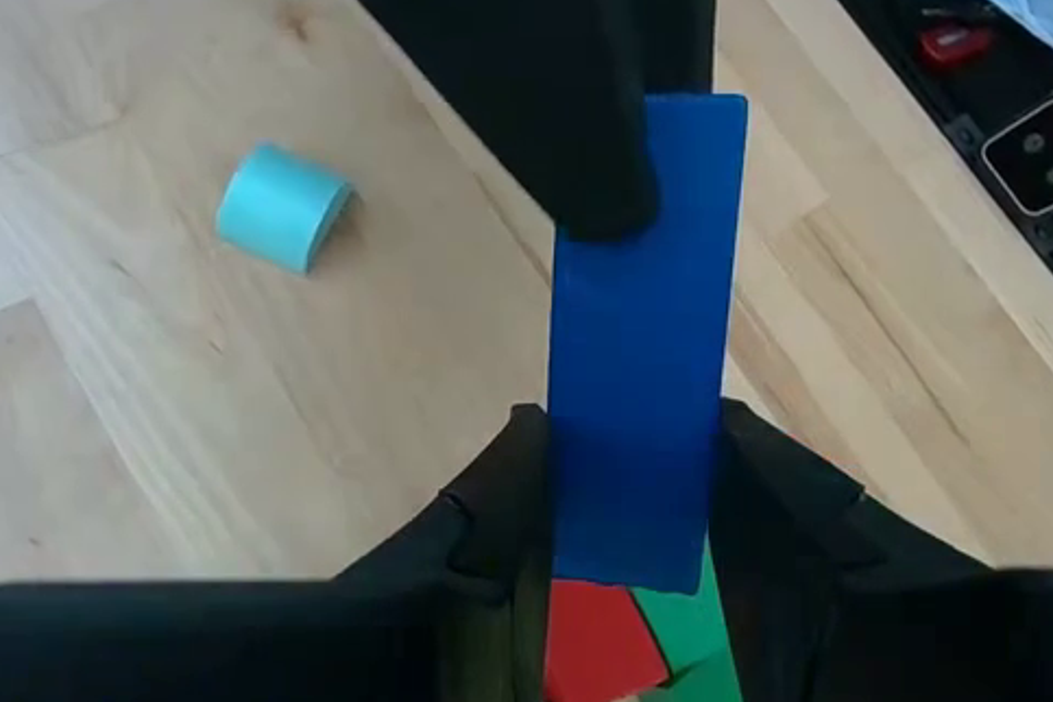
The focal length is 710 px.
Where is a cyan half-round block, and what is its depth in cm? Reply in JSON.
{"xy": [286, 197], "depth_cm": 21.6}
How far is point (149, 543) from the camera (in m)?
0.189
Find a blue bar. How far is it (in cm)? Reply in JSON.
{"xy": [642, 288], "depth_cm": 9.5}
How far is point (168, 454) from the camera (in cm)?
19.7
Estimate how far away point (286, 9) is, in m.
0.259
